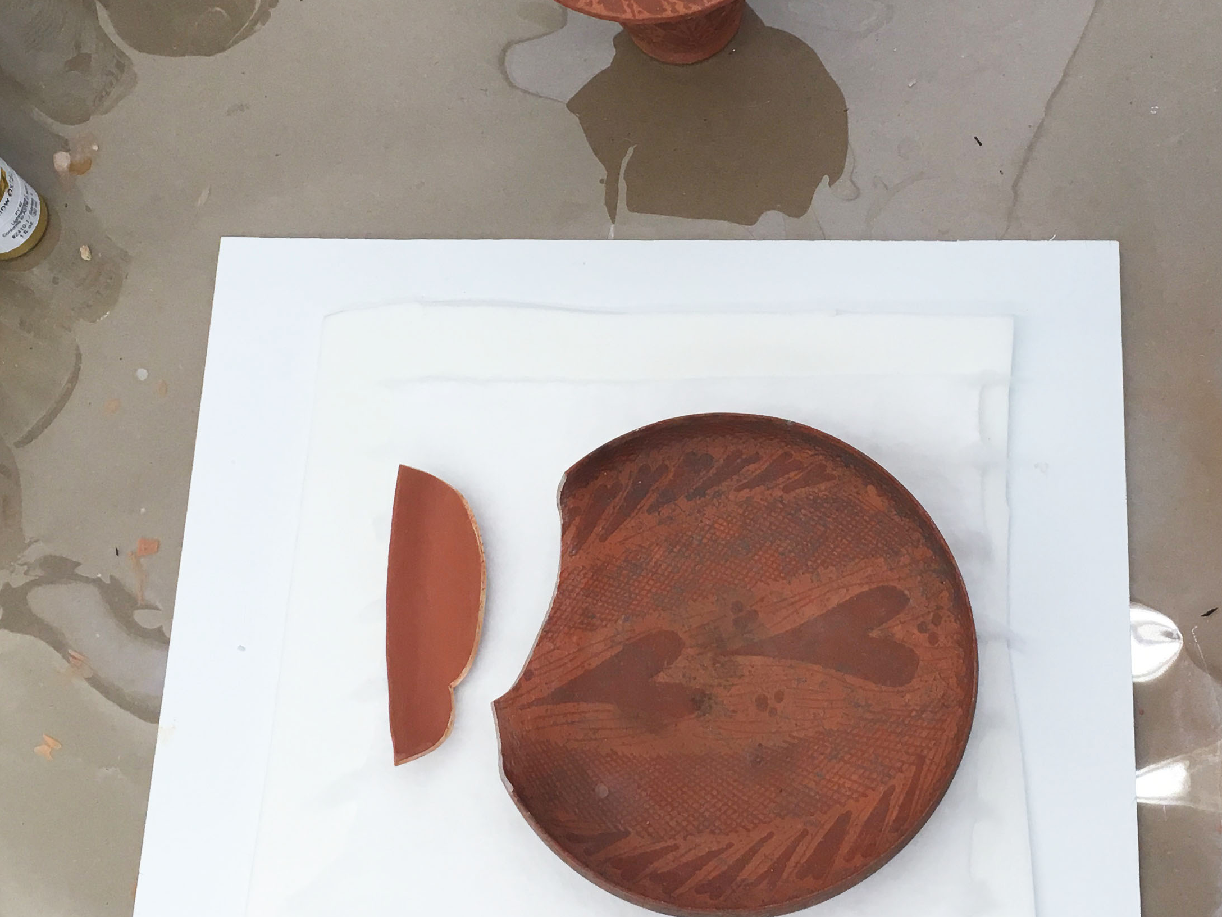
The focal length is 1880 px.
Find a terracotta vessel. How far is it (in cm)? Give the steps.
Location: (739, 670)
Edges: (676, 912), (802, 428)
Span in pixels = √((802 − 676)² + (912 − 428)²) = 500 px
Real span ≈ 14.8 cm
Depth = focal length × real span / span in pixels = 1880 × 14.8 / 500 = 55.6 cm
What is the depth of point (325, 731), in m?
0.587
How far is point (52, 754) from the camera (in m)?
0.600
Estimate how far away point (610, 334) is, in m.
0.610
